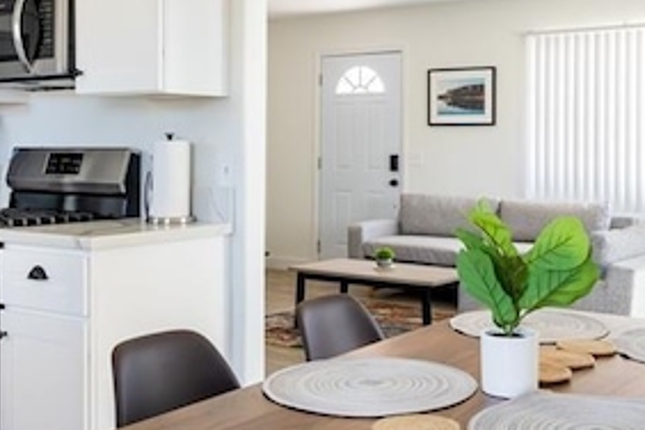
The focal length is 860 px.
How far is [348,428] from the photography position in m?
1.43

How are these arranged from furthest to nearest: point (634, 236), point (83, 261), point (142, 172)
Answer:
point (634, 236) > point (142, 172) > point (83, 261)

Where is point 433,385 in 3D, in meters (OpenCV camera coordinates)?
(0.21, 0.33, 1.64)

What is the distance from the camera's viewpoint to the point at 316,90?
8.49 meters

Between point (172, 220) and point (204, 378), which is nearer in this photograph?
point (204, 378)

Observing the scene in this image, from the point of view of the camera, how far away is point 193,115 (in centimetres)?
350

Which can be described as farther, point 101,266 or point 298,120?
point 298,120

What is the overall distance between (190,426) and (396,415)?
1.13 ft

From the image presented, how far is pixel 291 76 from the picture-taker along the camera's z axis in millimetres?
8655

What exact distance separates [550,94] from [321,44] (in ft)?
8.18

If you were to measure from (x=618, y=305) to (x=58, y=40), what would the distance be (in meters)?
3.00

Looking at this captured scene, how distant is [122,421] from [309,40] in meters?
7.02

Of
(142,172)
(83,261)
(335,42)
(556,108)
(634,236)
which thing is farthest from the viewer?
(335,42)

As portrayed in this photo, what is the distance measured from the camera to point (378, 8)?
25.8 ft

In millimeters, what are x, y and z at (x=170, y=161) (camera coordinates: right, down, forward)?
(-572, -207, 3348)

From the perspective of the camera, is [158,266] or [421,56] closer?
[158,266]

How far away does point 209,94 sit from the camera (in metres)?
3.30

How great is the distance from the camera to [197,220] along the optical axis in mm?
3451

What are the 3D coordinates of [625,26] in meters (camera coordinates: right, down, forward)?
(2.38, -1.48, 6.49)

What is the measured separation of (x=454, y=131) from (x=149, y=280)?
193 inches

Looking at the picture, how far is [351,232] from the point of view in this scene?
7.12 meters

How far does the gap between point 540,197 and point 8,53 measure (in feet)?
15.4

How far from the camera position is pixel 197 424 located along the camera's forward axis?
148 centimetres
